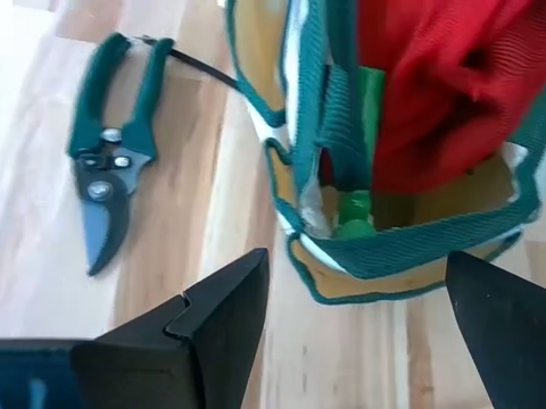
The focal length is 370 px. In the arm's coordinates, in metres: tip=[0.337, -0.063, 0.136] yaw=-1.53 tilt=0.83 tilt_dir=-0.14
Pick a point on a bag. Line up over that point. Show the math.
Bag: at (462, 217)
Where the gripper would land: (358, 271)
Error right in the picture ≈ 0.031 m
Error up in the picture ≈ 0.016 m
Picture right, in the arm's axes = (cos(yaw), sin(yaw)) = (cos(-1.53), sin(-1.53)) = (0.041, -0.999)
Picture up, in the arm's axes = (-sin(yaw), cos(yaw)) = (0.999, 0.041)
Move = error right * picture right + error up * picture up = 0.031 * (0.041, -0.999) + 0.016 * (0.999, 0.041) = (0.017, -0.030) m
Goal = tip + move = (0.337, -0.063) + (0.017, -0.030) = (0.354, -0.093) m
Distance to move = sqrt(0.017^2 + (-0.030)^2) = 0.034 m
Already lined up (within 0.02 m)? 0.034 >= 0.02, so no
